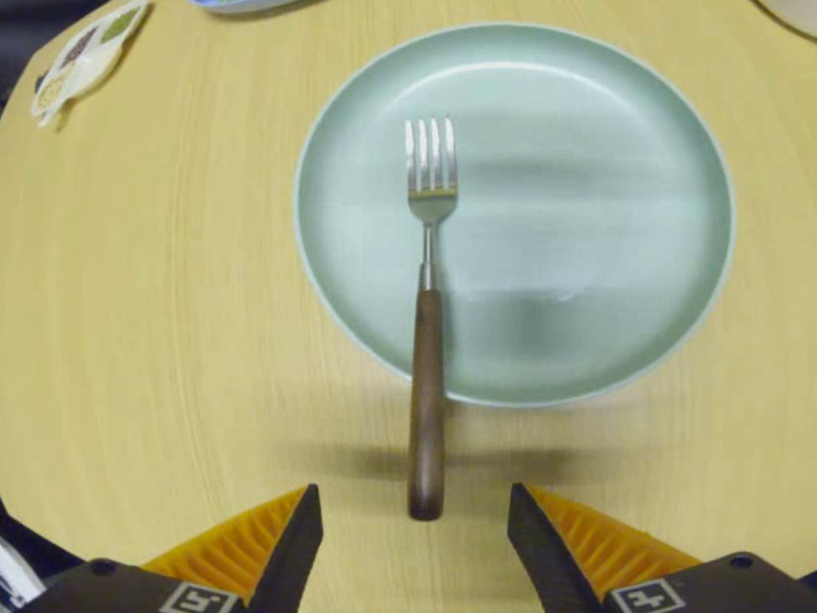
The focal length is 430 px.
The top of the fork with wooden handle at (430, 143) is 6cm above the table.
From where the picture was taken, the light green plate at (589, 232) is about 19cm away.
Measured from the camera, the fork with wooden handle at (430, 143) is 21cm away.
